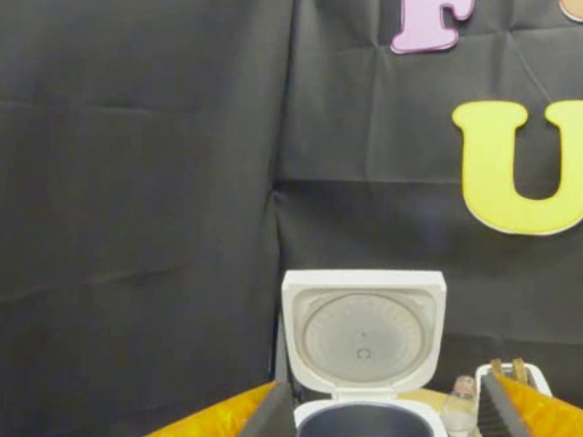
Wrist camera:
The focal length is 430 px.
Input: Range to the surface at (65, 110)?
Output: 82.9 centimetres
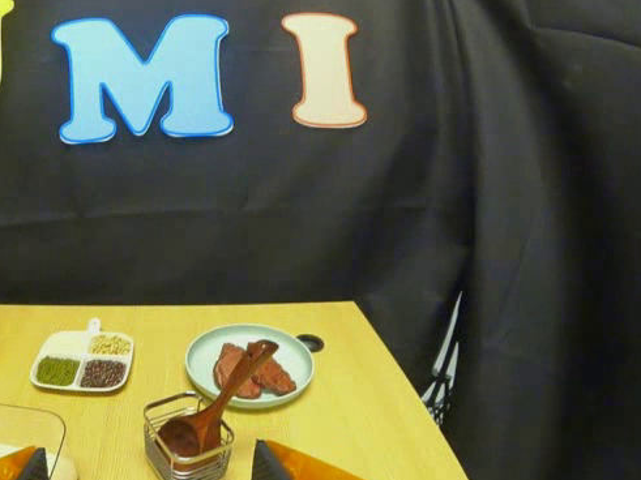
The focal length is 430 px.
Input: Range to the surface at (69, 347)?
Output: 57.3 centimetres
